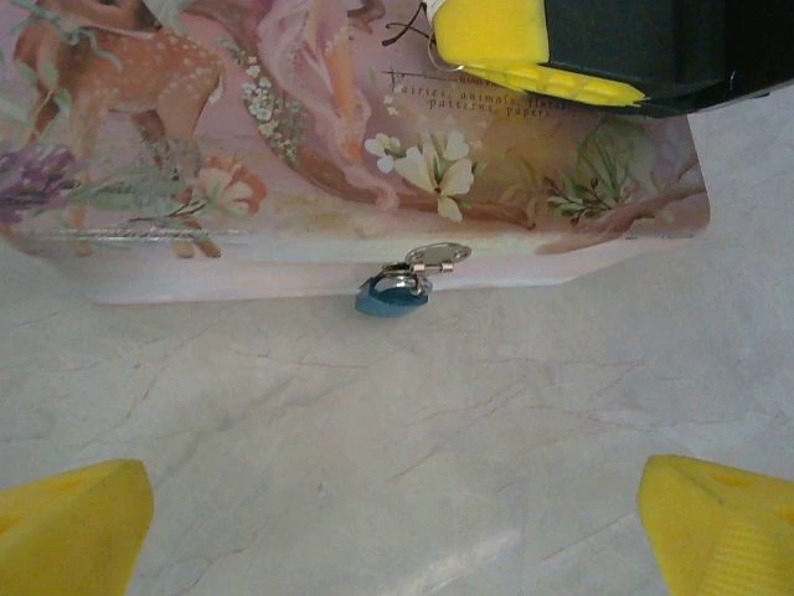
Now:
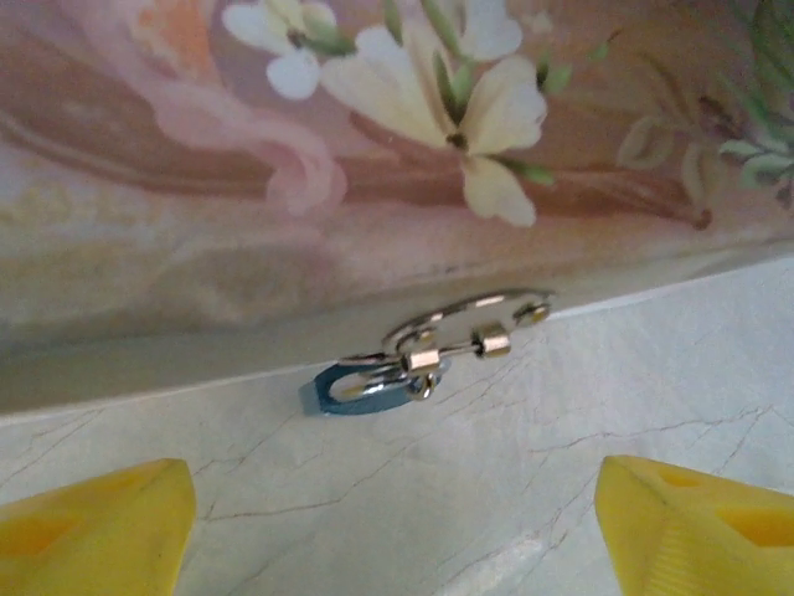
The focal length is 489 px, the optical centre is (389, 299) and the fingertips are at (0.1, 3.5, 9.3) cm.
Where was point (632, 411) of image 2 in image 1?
[546, 349]
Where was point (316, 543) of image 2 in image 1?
[351, 388]
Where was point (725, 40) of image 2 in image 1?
[564, 152]
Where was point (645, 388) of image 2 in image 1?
[557, 336]
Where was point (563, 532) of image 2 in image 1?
[493, 408]
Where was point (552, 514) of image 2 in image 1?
[487, 397]
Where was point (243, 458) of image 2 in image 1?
[320, 336]
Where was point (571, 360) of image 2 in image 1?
[511, 314]
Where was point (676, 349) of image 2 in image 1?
[583, 316]
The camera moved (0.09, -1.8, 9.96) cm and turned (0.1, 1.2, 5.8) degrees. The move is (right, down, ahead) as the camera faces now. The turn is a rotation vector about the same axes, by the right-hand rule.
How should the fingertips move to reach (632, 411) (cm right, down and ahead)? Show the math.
Same point in image 1: (546, 349)
Lens distortion: small
Corrected for the turn = (546, 349) rotated by (-0.1, -1.2, -5.8) degrees = (539, 334)
Disparity in x = 539 - 632 = -93 px
Pixels from centre = 539 - 389 = 150 px
Depth = (focal length * move right - pixels from centre * move ahead) / disparity = (489 * 0.09 - 150 * 9.96) / (-93) = (44.01 - 1494) / (-93) = -1449.99 / (-93) = 15.6 cm
Right of the camera = (x - centre x) * depth / focal length = (632 - 389) * 15.6 / 489 = 7.8 cm
Down from the camera = (y - centre y) * depth / focal length = (411 - 299) * 15.6 / 489 = 3.6 cm
From the fingertips = (right, down, depth) - fingertips = (7.8, 3.6, 15.6) - (0.1, 3.5, 9.3) = (7.7, 0.1, 6.3) cm
Is that point where the fingertips would close? no
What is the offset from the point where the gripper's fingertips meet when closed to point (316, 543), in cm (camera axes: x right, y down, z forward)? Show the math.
Same point in image 1: (351, 388)
Lens distortion: small
Corrected for the turn = (351, 388) rotated by (-0.1, -1.2, -5.8) degrees = (350, 393)
Disparity in y = 393 - 543 = -150 px
Pixels from centre = 393 - 299 = 94 px
Depth = (focal length * move down - pixels from centre * move ahead) / disparity = (489 * (-1.8) - 94 * 9.96) / (-150) = (-880.2 - 936.24) / (-150) = -1816.44 / (-150) = 12.1 cm
Right of the camera = (x - centre x) * depth / focal length = (316 - 389) * 12.1 / 489 = -1.8 cm
Down from the camera = (y - centre y) * depth / focal length = (543 - 299) * 12.1 / 489 = 6.0 cm
From the fingertips = (right, down, depth) - fingertips = (-1.8, 6.0, 12.1) - (0.1, 3.5, 9.3) = (-1.9, 2.5, 2.8) cm
Is that point where the fingertips would close? no
